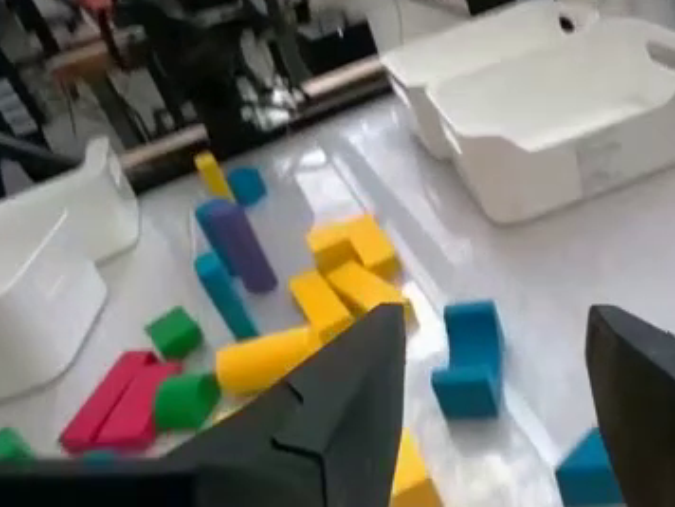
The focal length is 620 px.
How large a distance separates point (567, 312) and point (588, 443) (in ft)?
0.335

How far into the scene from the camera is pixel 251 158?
723 millimetres

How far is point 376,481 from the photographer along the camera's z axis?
0.082 m

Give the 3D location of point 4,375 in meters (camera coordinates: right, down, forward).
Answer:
(-0.239, 0.088, 0.499)

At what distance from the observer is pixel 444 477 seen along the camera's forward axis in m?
0.300

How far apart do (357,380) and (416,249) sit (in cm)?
38.2

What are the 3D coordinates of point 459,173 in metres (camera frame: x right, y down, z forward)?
(0.104, -0.068, 0.511)

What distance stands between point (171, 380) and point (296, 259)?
13.9cm

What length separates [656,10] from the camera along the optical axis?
259.6 centimetres

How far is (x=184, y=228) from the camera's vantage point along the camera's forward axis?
0.628 meters

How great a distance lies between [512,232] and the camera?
42.6cm

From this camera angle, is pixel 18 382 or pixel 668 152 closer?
pixel 668 152

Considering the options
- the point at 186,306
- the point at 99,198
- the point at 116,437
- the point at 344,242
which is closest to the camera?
the point at 116,437

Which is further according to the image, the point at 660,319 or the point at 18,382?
the point at 18,382

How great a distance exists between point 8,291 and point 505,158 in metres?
0.357

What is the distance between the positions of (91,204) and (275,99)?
9.89 inches

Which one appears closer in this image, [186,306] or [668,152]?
[668,152]

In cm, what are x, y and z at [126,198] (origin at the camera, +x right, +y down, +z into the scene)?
(-21.2, -5.8, 67.0)

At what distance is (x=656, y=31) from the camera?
46.2cm

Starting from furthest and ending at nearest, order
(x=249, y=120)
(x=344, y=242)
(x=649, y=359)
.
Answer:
1. (x=249, y=120)
2. (x=344, y=242)
3. (x=649, y=359)

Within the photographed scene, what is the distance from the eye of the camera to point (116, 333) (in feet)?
1.687

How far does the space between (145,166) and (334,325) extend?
45.2 centimetres

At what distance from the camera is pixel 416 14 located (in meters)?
2.978
